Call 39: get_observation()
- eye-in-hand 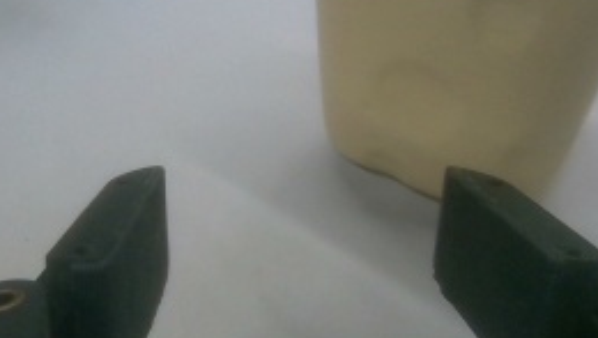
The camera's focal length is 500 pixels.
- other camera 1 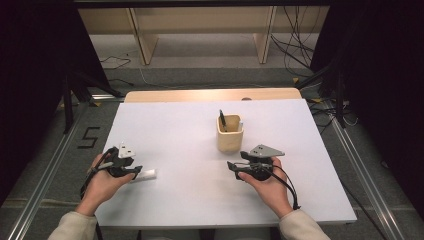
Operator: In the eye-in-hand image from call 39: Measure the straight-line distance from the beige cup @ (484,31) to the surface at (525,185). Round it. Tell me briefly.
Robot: It comes to 0.06 m.
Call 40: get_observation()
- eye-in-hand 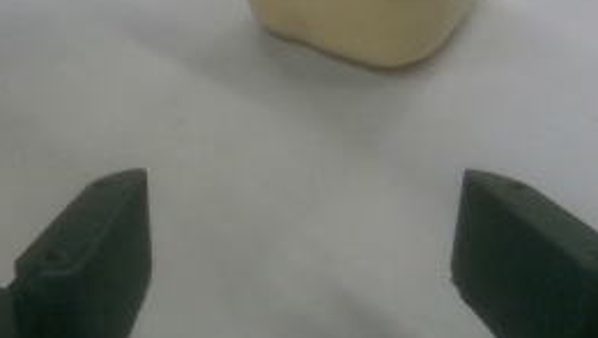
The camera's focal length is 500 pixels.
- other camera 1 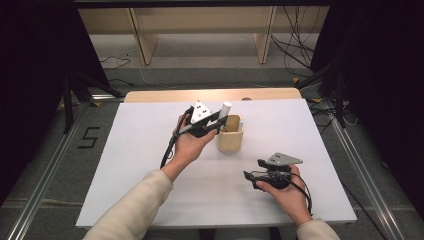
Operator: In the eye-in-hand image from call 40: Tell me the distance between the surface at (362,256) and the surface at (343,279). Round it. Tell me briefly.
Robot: Roughly 0.01 m in a straight line.
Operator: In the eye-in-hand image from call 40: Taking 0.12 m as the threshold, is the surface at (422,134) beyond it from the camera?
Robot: Yes
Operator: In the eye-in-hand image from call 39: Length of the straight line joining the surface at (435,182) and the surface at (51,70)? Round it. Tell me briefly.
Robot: approx 0.21 m
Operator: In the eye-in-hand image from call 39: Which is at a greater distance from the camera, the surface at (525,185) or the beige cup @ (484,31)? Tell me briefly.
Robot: The surface at (525,185) is the more distant one.
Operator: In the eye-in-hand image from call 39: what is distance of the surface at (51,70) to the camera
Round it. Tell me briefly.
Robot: About 0.26 m from the camera.
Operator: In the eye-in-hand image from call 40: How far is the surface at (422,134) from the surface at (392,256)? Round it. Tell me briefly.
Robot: Roughly 0.05 m.
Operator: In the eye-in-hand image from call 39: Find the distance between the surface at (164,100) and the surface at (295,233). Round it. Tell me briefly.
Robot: 0.10 m or so.
